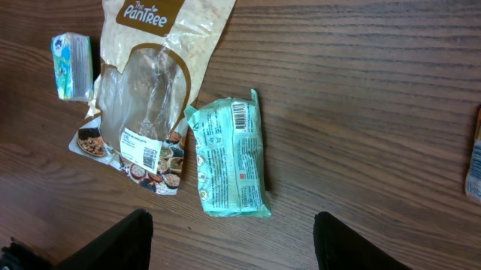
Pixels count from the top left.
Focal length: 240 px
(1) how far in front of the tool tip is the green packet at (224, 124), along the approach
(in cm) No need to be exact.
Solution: 15 centimeters
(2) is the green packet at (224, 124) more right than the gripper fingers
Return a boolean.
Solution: false
